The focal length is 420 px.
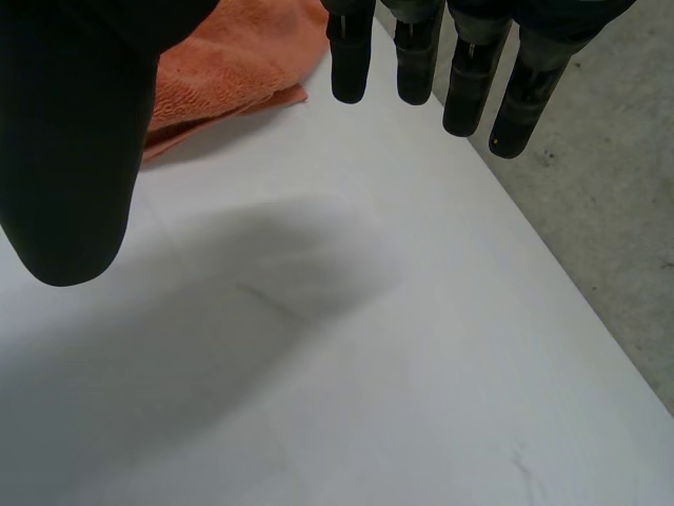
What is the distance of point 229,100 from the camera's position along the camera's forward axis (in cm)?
24.0

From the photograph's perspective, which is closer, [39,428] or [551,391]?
[39,428]

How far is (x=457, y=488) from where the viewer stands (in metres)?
0.238

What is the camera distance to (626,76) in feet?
1.679

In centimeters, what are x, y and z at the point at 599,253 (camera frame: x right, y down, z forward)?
(36.9, 0.5, 57.0)

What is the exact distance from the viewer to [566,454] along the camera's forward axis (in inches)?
12.96

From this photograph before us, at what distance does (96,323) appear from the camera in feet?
0.544

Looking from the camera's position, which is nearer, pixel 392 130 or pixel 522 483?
pixel 522 483

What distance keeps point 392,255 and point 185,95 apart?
18.5 cm

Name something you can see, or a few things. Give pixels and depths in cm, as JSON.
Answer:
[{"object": "floor", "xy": [600, 200], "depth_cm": 55.6}]

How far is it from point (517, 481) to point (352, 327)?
0.511ft

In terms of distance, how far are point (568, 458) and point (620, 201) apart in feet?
1.205

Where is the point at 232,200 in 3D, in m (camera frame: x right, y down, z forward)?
(-0.060, -0.029, 0.248)

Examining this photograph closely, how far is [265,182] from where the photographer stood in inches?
10.90

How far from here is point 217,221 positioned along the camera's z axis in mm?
233

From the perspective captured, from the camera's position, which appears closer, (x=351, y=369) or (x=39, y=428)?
(x=39, y=428)

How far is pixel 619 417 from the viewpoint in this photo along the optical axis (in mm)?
436

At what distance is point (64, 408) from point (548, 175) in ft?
2.035
